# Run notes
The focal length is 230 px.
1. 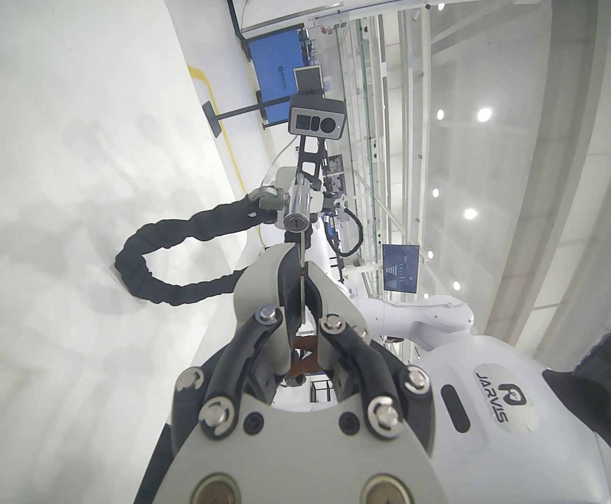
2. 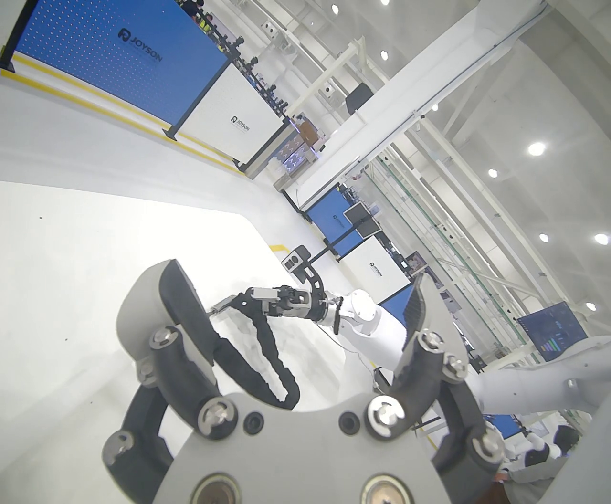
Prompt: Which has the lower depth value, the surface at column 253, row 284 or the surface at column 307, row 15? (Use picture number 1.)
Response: That would be the surface at column 253, row 284.

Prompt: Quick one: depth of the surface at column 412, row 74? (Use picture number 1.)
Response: About 3.69 metres from the camera.

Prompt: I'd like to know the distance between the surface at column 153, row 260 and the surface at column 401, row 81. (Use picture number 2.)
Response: Best guess: 4.30 metres.

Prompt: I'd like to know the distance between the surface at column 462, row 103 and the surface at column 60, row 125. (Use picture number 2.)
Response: Somewhere around 5.29 metres.

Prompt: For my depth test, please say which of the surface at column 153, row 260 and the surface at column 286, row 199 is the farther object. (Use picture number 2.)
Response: The surface at column 286, row 199, it's more distant.

